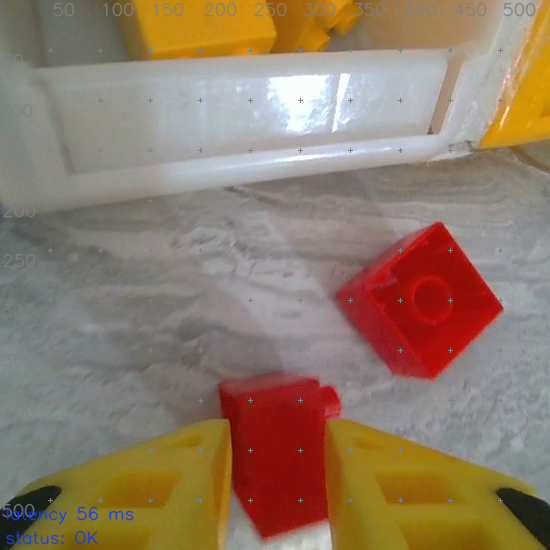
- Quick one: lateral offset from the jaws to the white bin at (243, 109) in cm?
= left: 0.8
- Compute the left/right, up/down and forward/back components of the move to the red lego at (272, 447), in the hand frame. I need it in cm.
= left: 0.1 / down: 0.3 / forward: 0.3
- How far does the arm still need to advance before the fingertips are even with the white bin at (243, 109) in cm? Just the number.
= 3.4
